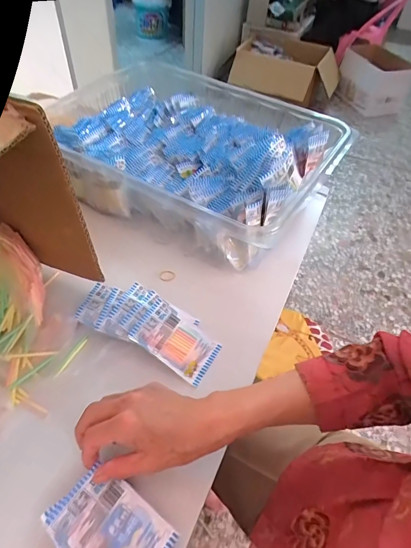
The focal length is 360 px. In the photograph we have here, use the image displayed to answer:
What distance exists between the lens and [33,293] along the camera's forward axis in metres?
0.453

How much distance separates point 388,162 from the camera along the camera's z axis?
2.392 meters

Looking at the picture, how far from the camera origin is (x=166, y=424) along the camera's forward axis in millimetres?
316

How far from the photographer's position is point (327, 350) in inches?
40.31

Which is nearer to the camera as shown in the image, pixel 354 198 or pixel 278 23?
pixel 354 198

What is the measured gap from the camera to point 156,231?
585 mm

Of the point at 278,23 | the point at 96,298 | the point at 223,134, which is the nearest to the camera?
the point at 96,298

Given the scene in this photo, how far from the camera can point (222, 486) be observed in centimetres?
51.6

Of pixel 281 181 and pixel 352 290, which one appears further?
pixel 352 290

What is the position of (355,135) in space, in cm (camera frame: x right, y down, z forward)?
(25.4, -23.6, 60.3)

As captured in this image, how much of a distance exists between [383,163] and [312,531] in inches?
97.85

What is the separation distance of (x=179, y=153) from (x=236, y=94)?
0.170 metres

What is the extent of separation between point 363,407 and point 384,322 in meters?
1.139

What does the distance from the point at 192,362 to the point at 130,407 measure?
0.127 m

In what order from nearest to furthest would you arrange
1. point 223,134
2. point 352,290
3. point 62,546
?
point 62,546, point 223,134, point 352,290

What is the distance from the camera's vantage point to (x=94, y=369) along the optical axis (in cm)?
42.7

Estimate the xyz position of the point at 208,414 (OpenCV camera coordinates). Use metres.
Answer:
(0.003, 0.131, 0.330)

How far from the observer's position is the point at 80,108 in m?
1.052

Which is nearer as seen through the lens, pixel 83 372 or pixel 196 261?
pixel 83 372

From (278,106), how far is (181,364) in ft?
1.561

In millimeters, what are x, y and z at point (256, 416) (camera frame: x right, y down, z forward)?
(48, 133, 332)

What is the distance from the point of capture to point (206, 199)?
0.536 meters

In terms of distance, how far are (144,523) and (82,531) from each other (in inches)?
2.14
